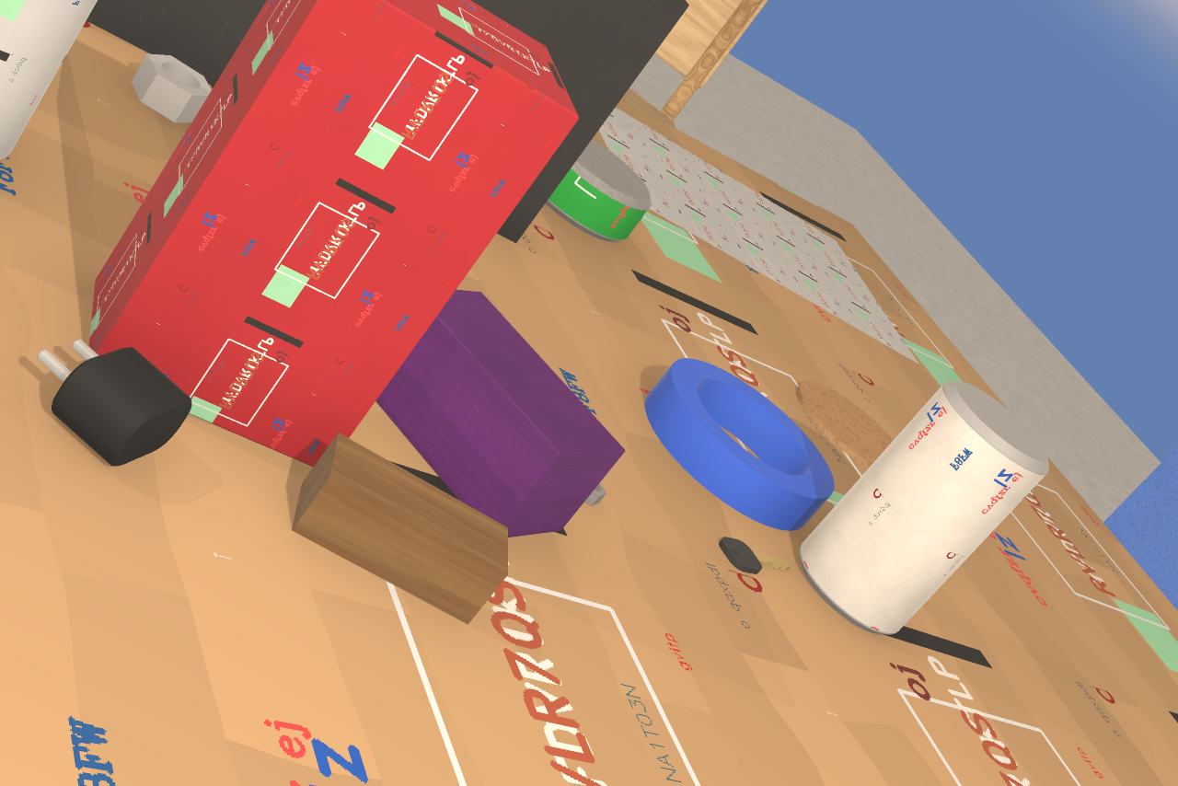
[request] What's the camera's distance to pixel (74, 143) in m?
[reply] 0.708 metres
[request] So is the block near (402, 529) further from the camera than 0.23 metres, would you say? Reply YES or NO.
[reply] YES
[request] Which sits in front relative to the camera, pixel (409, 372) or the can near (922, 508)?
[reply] pixel (409, 372)
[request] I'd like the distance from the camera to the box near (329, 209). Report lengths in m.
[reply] 0.559 metres
